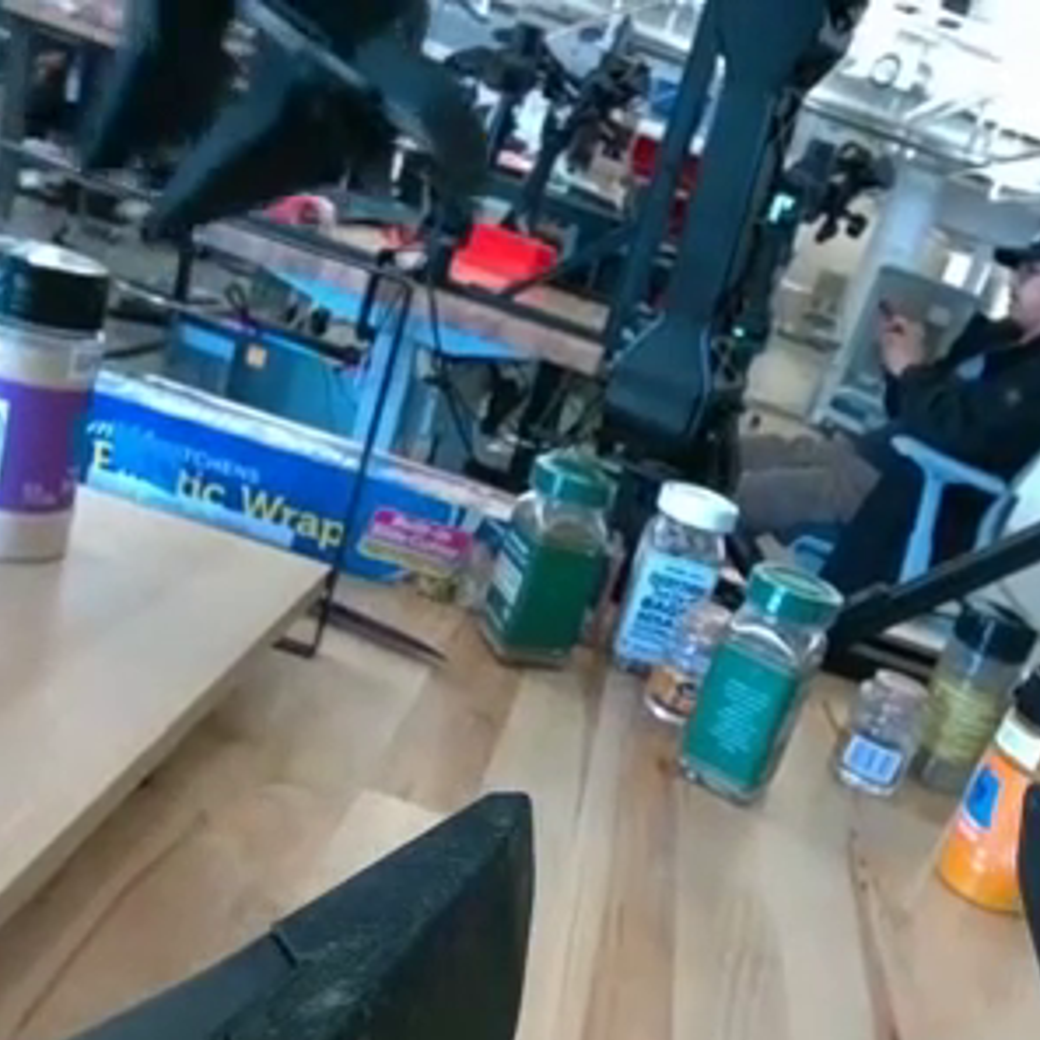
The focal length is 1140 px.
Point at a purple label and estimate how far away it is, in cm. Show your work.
Location: (12, 421)
Edge pixels: (0, 509), (20, 385)
Apparent span = √((20 − 0)² + (509 − 385)²) = 126 px
True span ≈ 4.7 cm
Distance from the camera = focal length × true span / apparent span = 1140 × 4.7 / 126 = 42.5 cm
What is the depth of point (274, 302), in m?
2.333
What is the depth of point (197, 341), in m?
2.423
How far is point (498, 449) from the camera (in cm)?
289.4
